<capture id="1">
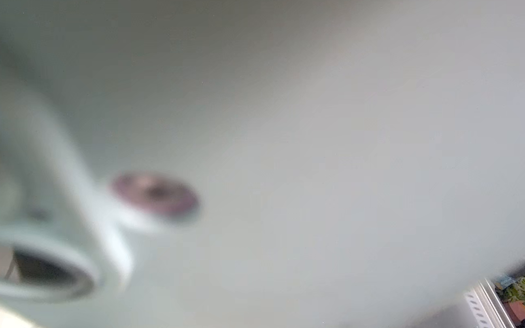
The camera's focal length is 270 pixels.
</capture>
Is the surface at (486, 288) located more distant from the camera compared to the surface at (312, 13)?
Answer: yes
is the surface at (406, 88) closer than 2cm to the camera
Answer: no
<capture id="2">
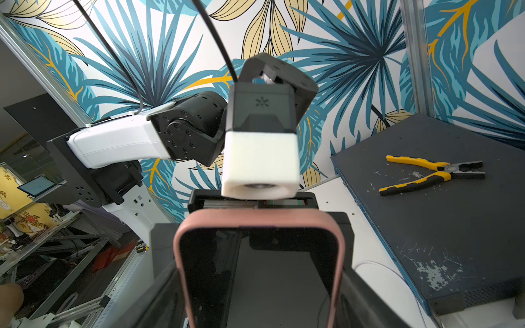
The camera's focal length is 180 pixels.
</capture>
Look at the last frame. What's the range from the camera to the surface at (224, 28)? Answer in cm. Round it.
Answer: 51cm
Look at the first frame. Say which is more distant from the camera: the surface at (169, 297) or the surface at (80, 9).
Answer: the surface at (169, 297)
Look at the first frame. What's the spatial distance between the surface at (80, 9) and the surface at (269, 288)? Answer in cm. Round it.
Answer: 6cm
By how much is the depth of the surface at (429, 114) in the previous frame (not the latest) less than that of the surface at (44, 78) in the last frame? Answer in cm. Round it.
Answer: 51cm
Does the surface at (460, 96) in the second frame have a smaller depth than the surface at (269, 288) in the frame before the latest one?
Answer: no
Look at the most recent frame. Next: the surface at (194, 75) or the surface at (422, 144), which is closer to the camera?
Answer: the surface at (422, 144)
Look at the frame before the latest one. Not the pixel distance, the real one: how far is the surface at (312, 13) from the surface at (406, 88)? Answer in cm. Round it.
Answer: 2cm
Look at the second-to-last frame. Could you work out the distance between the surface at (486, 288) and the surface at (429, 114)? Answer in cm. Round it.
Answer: 87cm
